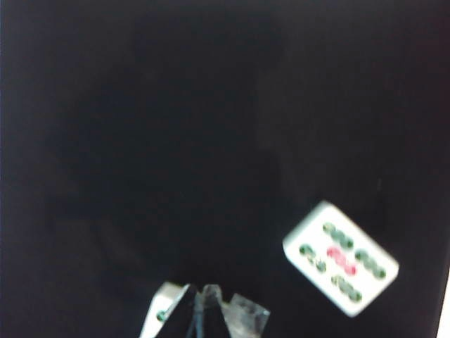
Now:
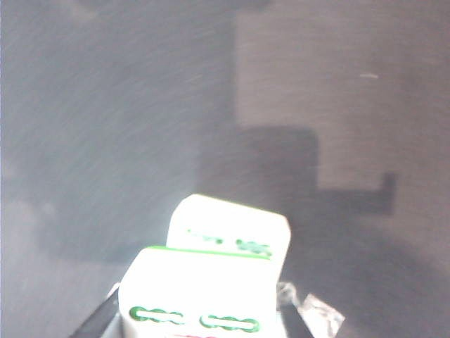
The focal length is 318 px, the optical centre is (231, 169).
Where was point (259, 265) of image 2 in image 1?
out of view
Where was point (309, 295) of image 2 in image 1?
out of view
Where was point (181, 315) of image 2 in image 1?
out of view
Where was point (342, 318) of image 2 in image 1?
out of view
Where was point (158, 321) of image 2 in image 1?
out of view
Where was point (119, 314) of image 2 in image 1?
on the gripper
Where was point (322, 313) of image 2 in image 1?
out of view
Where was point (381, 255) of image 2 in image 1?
out of view
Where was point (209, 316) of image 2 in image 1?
out of view
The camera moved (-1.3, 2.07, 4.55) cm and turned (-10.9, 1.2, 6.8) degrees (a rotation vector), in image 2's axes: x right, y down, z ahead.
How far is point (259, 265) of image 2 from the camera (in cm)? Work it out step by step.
Same point in image 1: out of view, so can't triangulate
Depth ≈ 9.3 cm
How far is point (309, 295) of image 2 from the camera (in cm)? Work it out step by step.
Same point in image 1: out of view, so can't triangulate
Depth ≈ 15.1 cm
